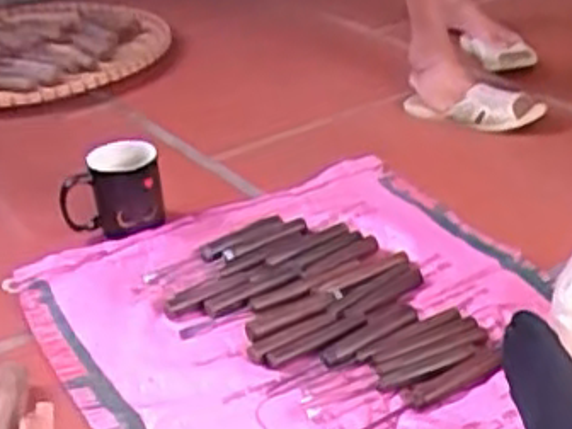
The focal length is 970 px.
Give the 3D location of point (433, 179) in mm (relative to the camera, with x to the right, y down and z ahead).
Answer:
(200, -48, 1305)

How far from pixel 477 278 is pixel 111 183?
0.414 metres

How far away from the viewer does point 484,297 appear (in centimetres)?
99.3

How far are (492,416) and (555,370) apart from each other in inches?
5.15

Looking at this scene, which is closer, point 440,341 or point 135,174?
point 440,341

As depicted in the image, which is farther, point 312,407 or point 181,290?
point 181,290

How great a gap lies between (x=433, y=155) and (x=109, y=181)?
1.495ft

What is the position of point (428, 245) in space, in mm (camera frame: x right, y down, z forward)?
(159, 35, 1075)

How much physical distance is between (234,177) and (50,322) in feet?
1.309

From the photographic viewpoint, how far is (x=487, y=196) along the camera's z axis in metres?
1.319

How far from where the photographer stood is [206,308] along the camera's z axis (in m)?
1.006

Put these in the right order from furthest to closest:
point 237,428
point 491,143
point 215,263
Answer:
point 491,143
point 215,263
point 237,428

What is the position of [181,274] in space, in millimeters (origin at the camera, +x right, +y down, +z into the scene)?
(-111, 65, 1054)

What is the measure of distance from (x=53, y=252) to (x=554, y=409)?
598mm

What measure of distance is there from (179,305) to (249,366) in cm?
12.2

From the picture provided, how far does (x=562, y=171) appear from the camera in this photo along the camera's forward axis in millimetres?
1310

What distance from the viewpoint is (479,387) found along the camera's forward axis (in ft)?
2.844

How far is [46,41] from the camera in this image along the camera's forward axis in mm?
1520

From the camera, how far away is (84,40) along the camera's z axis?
5.035ft

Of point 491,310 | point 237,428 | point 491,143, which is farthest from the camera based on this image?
point 491,143

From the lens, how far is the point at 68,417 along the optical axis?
0.881 m

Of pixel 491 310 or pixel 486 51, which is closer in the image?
pixel 491 310

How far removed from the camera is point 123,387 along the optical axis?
3.020ft
